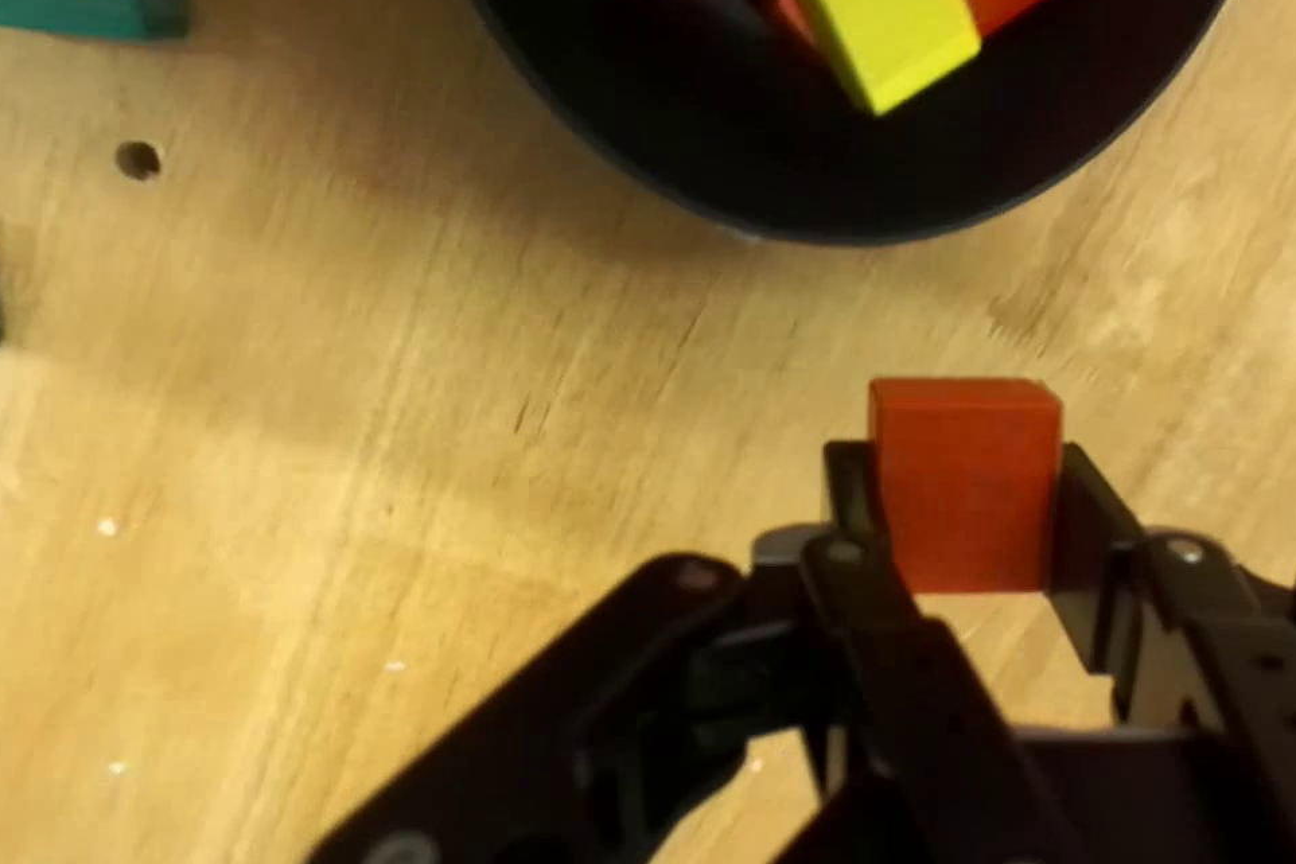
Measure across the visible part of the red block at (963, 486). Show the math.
Physical size ≈ 2.7 cm
Edges: (879, 486), (1054, 486)
Size in pixels = 1054 - 879 = 175 px
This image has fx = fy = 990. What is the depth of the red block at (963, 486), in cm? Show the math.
Depth = focal length × physical size / size in pixels = 990 × 2.7 / 175 = 15.3 cm
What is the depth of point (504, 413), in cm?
28.5
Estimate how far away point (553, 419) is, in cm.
28.9
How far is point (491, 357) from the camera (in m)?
0.278
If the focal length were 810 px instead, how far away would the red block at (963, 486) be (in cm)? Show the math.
Depth = focal length × physical size / size in pixels = 810 × 2.7 / 175 = 12.5 cm
